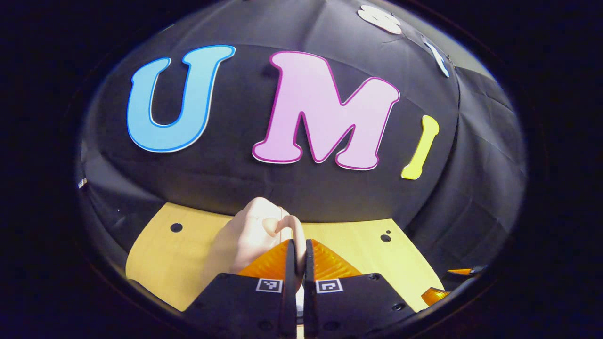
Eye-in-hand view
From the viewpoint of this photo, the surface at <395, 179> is 52 centimetres away.
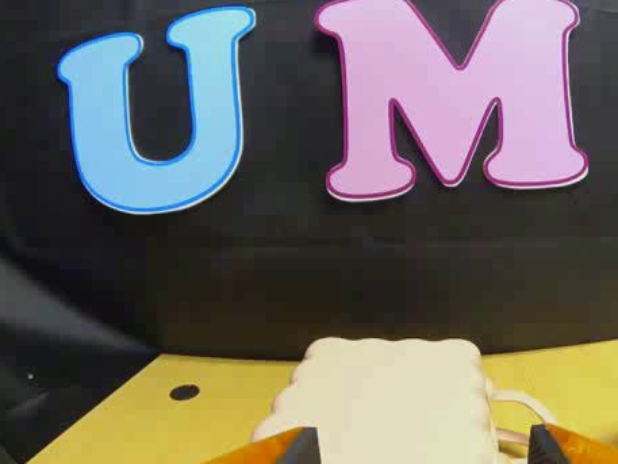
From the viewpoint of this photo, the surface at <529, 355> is 63 centimetres away.
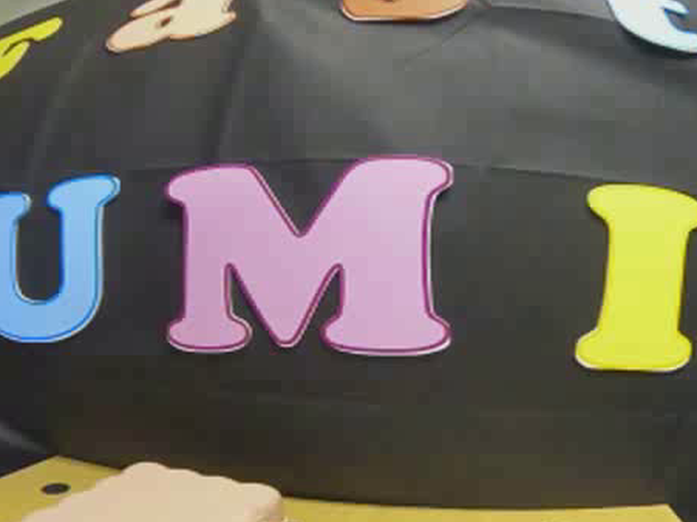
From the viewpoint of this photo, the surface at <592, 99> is 53 centimetres away.
